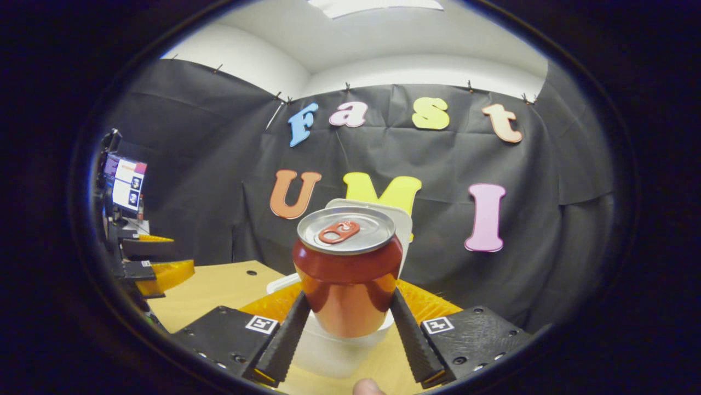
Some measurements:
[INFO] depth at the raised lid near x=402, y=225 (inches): 13.2
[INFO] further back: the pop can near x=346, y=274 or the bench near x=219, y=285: bench
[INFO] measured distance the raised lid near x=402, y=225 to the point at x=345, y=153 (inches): 25.6
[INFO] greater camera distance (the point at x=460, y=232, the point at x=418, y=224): point at x=418, y=224
